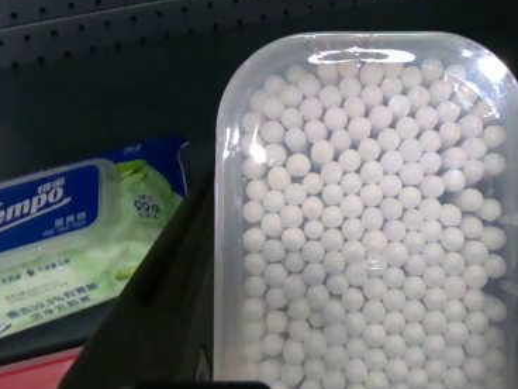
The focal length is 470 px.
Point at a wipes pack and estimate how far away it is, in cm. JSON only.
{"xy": [21, 250], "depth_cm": 26.5}
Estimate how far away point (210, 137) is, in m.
0.39
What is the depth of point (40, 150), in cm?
38.7
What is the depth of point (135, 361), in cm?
7.7
